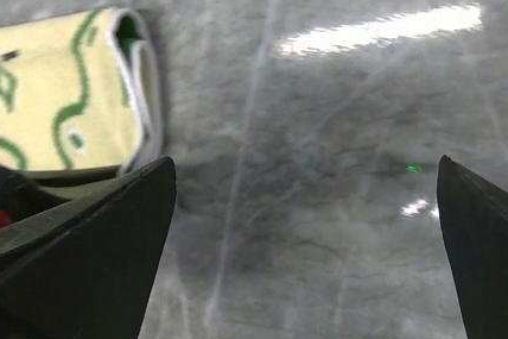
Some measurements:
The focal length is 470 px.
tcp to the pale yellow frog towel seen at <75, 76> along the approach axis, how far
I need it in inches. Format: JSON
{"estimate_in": 4.8}
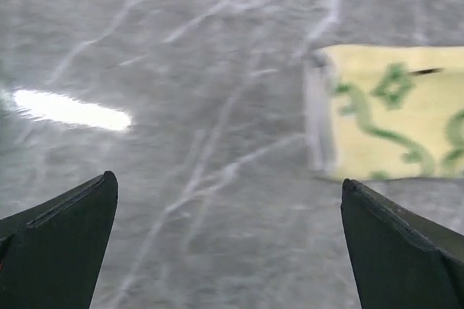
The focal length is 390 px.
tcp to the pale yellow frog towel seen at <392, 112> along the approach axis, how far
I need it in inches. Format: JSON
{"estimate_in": 7.4}
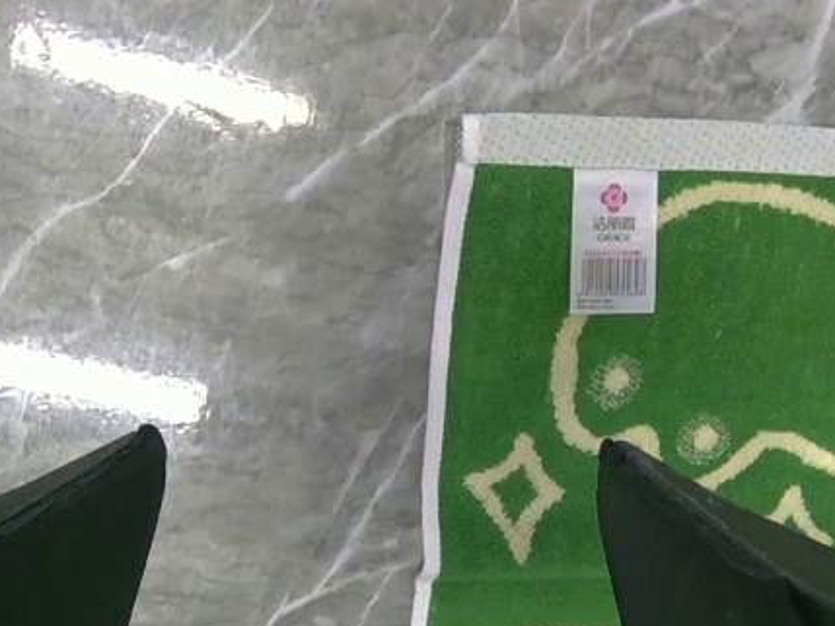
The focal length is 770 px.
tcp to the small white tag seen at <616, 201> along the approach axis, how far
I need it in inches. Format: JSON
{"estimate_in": 5.0}
